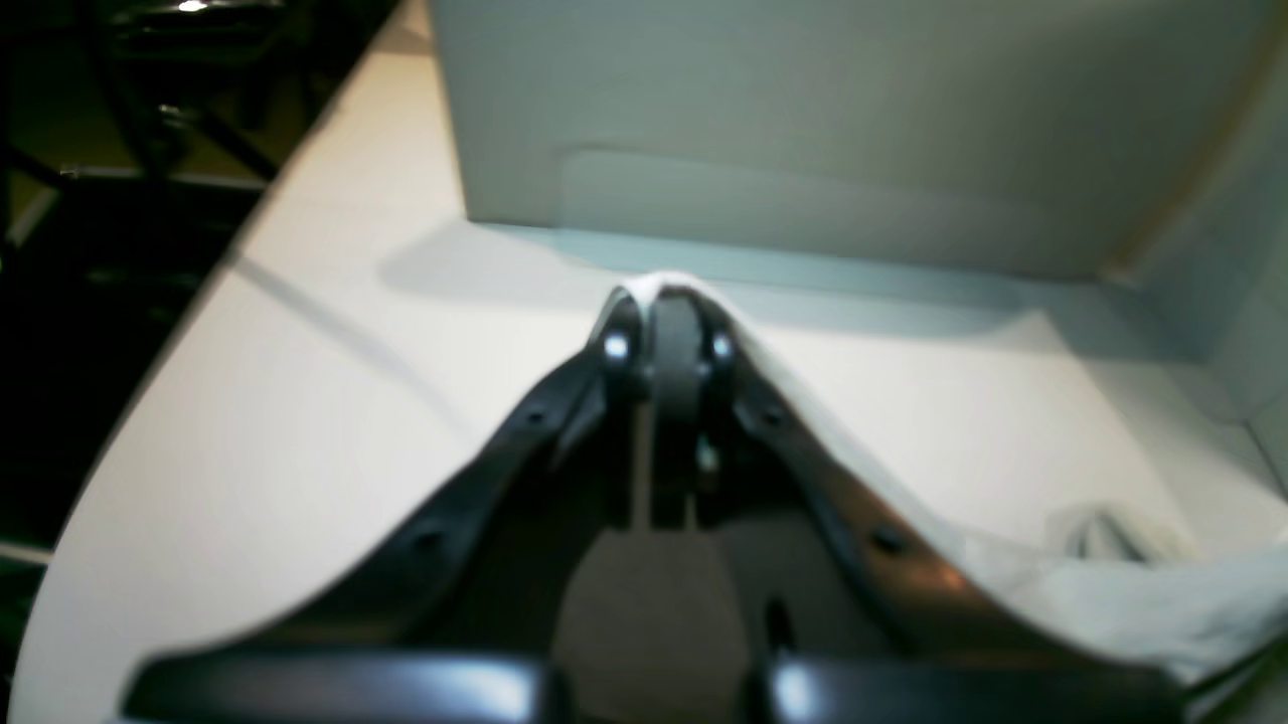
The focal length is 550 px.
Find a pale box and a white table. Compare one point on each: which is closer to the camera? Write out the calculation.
Pale box: at (806, 131), depth ≈ 51.9 cm
White table: at (303, 423), depth ≈ 41.5 cm
Comparison: 41.5 < 51.9
Answer: white table
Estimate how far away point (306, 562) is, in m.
0.35
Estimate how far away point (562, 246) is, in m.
0.58
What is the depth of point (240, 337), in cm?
46.2
